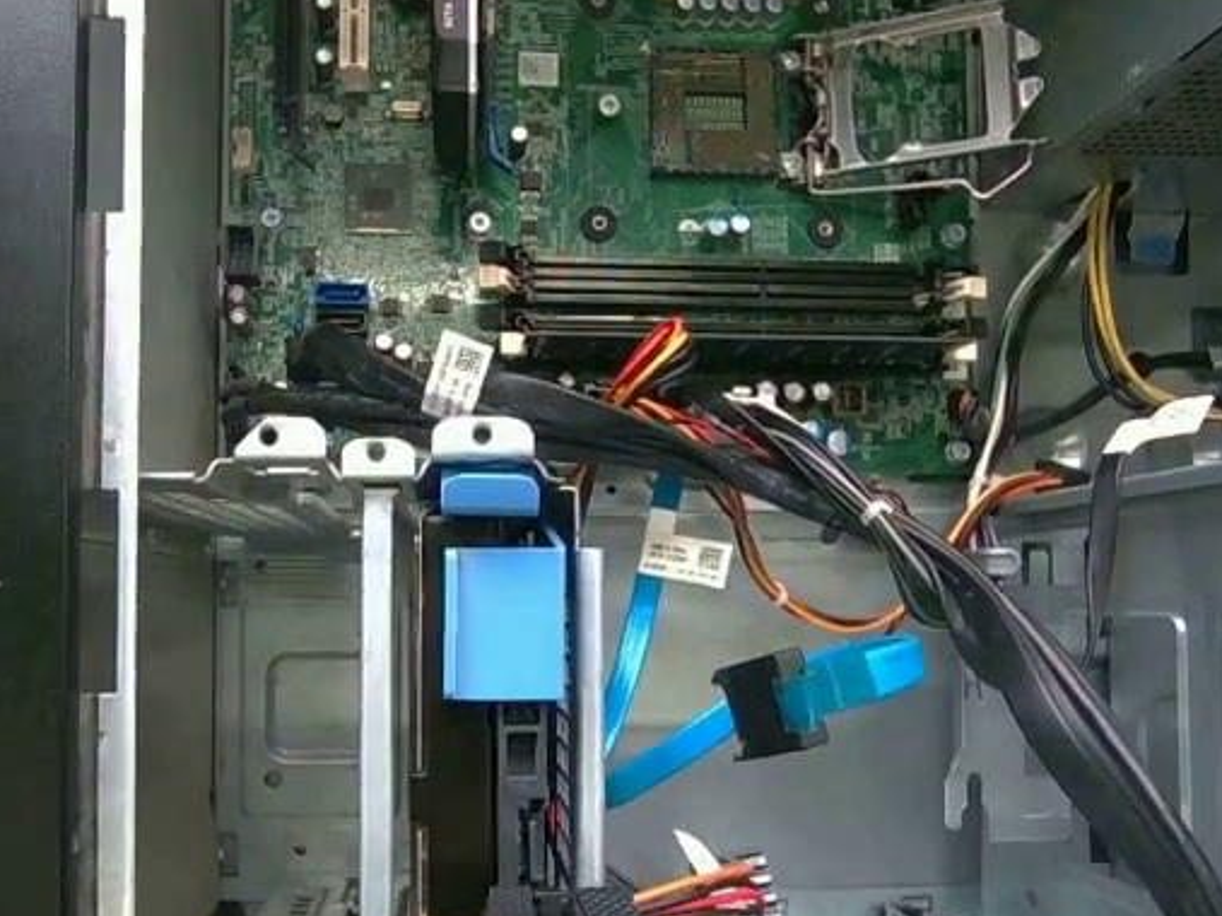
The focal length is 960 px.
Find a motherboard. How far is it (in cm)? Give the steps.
Position in the image: (538, 167)
Edges: (225, 226), (970, 226)
Size in pixels = 970 - 225 = 745 px
True size ≈ 24.2 cm
Distance = focal length × true size / size in pixels = 960 × 24.2 / 745 = 31.2 cm
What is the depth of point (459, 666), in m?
0.162
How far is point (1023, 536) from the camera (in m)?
0.283
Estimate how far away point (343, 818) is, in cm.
31.3
